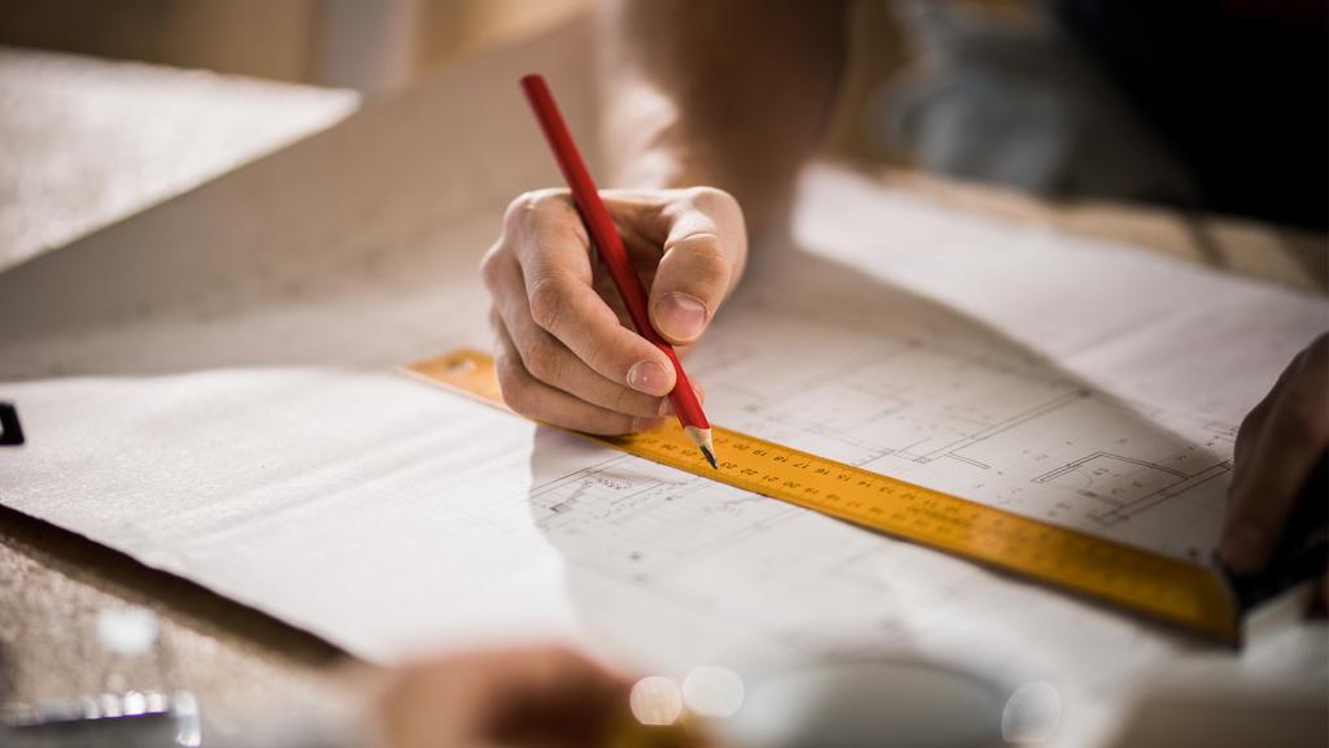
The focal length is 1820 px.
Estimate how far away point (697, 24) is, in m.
0.93
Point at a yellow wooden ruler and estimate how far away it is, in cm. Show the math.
Pixel: (918, 517)
Edges: (412, 364), (1236, 617)
Size in pixels = √((1236 - 412)² + (617 - 364)²) = 862 px
Actual size ≈ 29.8 cm
Depth = focal length · actual size / size in pixels = 1820 · 29.8 / 862 = 62.9 cm
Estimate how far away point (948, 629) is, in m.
0.57
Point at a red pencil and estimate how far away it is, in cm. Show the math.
Pixel: (614, 256)
Edges: (530, 74), (713, 466)
Size in pixels = √((713 - 530)² + (466 - 74)²) = 433 px
Actual size ≈ 17.2 cm
Depth = focal length · actual size / size in pixels = 1820 · 17.2 / 433 = 72.3 cm
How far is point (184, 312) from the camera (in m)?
0.86
